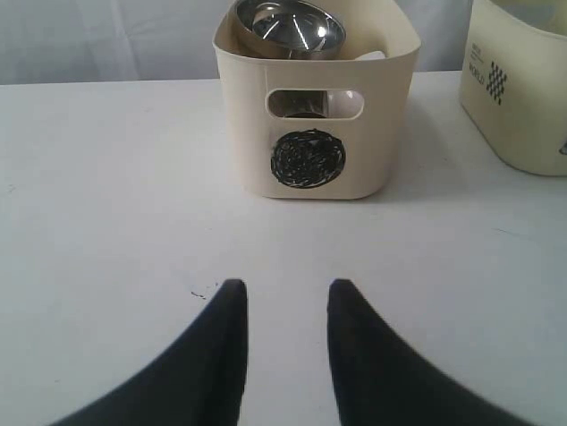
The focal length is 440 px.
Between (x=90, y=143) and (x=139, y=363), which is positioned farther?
(x=90, y=143)

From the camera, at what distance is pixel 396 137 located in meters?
0.393

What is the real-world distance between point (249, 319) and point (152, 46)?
541mm

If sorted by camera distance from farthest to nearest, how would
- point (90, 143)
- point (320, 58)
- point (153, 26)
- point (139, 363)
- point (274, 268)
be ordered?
point (153, 26) → point (90, 143) → point (320, 58) → point (274, 268) → point (139, 363)

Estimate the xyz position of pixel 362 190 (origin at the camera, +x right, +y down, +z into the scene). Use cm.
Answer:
(7.4, -2.1, 41.0)

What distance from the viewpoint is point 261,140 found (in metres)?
0.369

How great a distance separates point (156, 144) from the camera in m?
0.521

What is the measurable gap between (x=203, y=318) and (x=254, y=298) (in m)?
0.237

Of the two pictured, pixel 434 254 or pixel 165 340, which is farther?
pixel 434 254

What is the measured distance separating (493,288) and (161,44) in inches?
23.39

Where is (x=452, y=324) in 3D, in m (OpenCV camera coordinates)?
(0.116, 0.076, 0.310)

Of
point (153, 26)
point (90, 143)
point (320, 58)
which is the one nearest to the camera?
point (320, 58)

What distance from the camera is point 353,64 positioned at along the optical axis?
314mm

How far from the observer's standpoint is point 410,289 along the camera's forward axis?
33.6 centimetres

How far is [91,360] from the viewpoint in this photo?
0.290 m

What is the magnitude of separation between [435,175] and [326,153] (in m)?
0.151

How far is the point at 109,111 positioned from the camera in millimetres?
596

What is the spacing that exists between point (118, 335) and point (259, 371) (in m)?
0.101

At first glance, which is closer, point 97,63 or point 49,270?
point 49,270

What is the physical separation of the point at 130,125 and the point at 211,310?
20.30 inches

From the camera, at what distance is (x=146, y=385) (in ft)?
0.234

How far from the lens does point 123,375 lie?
282 millimetres

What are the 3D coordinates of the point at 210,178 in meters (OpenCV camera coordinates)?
(-0.077, -0.036, 0.462)
